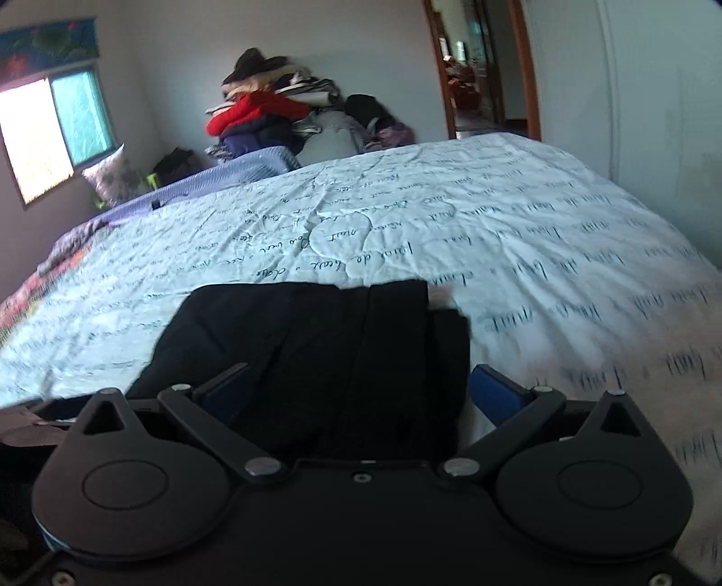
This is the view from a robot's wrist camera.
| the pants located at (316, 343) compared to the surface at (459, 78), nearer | pants located at (316, 343) |
